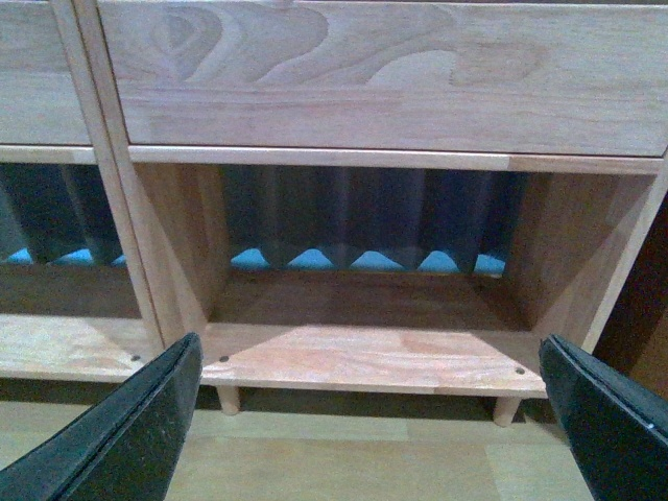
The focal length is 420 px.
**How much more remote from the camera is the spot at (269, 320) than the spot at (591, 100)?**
The gap is 362 millimetres.

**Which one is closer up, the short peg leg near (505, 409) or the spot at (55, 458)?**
It looks like the spot at (55, 458) is nearer.

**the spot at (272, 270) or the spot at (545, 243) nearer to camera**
The spot at (545, 243) is closer.

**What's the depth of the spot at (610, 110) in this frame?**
Around 361 millimetres.

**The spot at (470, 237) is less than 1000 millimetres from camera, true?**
Yes.

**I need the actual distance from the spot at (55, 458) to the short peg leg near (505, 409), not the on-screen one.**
737 millimetres

